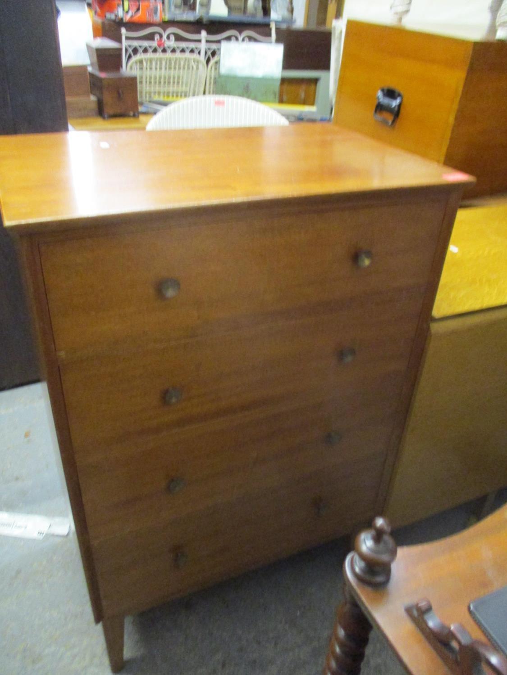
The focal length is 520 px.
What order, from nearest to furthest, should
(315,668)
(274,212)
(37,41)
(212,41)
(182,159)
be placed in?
(274,212) < (182,159) < (315,668) < (37,41) < (212,41)

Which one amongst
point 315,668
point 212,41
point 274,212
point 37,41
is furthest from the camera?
point 212,41

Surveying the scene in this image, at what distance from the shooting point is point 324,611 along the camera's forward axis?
46.0 inches

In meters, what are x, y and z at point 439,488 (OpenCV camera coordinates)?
(0.43, 0.35, 1.21)

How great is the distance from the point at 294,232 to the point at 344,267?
12 centimetres

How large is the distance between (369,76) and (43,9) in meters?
0.85

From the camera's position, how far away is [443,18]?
5.02 ft

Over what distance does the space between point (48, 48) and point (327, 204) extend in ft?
3.53

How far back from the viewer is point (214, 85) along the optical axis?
271 centimetres

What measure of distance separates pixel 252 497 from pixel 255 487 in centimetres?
3

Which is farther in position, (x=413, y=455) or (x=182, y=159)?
(x=413, y=455)

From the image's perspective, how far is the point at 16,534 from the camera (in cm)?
129

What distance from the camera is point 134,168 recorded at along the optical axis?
0.77 meters

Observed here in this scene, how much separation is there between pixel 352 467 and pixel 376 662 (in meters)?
0.41

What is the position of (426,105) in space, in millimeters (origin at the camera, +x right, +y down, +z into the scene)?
(396, -532, 1190)

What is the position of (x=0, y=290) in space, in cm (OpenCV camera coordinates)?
(-75, -14, 155)

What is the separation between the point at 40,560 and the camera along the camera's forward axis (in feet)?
4.07

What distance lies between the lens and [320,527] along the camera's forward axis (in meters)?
1.13

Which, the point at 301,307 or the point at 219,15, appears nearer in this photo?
the point at 301,307

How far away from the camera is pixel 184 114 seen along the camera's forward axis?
1310mm

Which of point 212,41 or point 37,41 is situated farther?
point 212,41

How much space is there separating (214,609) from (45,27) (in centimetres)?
149

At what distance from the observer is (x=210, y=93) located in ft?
8.90
